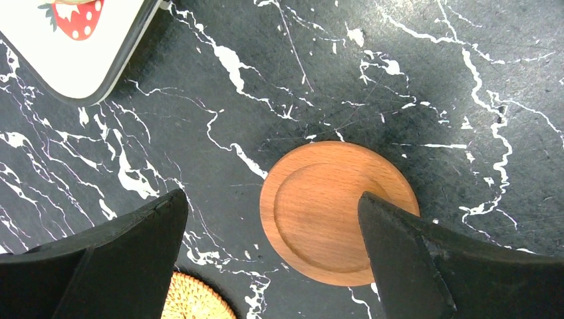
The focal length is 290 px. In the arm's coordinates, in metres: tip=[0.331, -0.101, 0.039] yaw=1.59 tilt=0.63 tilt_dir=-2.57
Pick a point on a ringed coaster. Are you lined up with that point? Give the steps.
Ringed coaster: pixel (318, 181)
Spot straight below the gripper: (283, 183)
Offset right in the picture ≈ 0.020 m
Offset up in the picture ≈ 0.004 m
Picture right, in the arm's axes = (cos(yaw), sin(yaw)) = (cos(1.59), sin(1.59)) = (-0.019, 1.000)
Picture up, in the arm's axes = (-sin(yaw), cos(yaw)) = (-1.000, -0.019)
Move = offset right · picture right + offset up · picture up = 0.020 · (-0.019, 1.000) + 0.004 · (-1.000, -0.019) = (-0.004, 0.020) m
Goal = tip + move = (0.331, -0.101) + (-0.004, 0.020) = (0.327, -0.081) m
Distance to move = √((-0.004)² + 0.020²) = 0.02040 m
Lined up (within 0.02 m)? 0.02040 ≥ 0.02, so no
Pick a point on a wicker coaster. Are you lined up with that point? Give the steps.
Wicker coaster: pixel (194, 302)
Spot straight below the gripper: (283, 183)
Offset right in the picture ≈ -0.077 m
Offset up in the picture ≈ -0.122 m
Picture right, in the arm's axes = (cos(yaw), sin(yaw)) = (cos(1.59), sin(1.59)) = (-0.019, 1.000)
Picture up, in the arm's axes = (-sin(yaw), cos(yaw)) = (-1.000, -0.019)
Move = offset right · picture right + offset up · picture up = -0.077 · (-0.019, 1.000) + (-0.122) · (-1.000, -0.019) = (0.123, -0.075) m
Goal = tip + move = (0.331, -0.101) + (0.123, -0.075) = (0.454, -0.176) m
Distance to move = √(0.123² + (-0.075)²) = 0.144 m
Lined up (within 0.02 m)? 0.144 ≥ 0.02, so no
